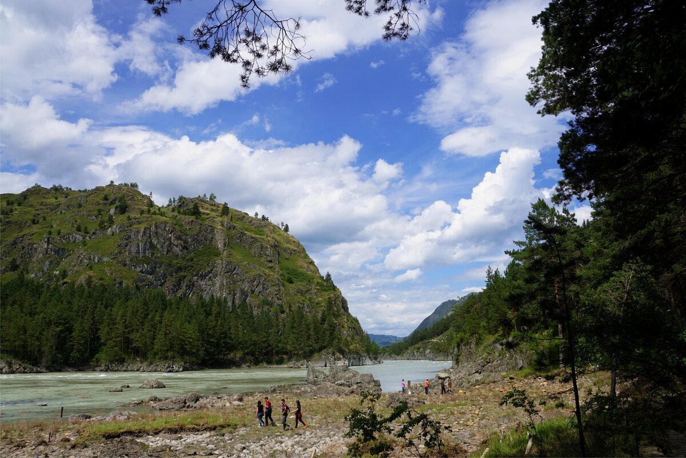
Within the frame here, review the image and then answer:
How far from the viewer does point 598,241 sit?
28.7m

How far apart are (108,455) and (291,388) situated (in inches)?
1461

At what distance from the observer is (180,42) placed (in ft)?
24.5

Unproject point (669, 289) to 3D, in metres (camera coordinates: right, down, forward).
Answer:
(18.70, 3.47, 21.72)

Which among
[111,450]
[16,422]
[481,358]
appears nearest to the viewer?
[111,450]

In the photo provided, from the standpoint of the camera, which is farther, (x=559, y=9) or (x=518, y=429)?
(x=518, y=429)

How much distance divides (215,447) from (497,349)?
134 ft

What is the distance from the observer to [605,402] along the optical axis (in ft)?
29.5

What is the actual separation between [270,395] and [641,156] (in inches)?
1669

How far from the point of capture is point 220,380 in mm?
69250

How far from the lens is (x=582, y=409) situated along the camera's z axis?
8.94 metres

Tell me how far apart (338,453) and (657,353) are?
493 inches

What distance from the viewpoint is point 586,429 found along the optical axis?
11500 mm

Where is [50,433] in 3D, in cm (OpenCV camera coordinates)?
(-1601, 1121, 2078)

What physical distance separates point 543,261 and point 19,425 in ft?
98.0

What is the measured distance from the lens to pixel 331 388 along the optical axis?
47.6 meters

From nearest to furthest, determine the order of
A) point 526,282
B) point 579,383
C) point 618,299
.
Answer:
1. point 618,299
2. point 579,383
3. point 526,282

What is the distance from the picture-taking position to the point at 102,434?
2119cm

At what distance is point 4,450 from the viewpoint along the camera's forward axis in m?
18.7

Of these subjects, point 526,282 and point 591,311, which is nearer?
point 591,311

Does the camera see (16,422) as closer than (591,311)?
No

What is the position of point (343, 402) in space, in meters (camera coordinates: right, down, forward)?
(0.08, 15.66, 34.19)

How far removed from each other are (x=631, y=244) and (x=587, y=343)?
6.88 metres
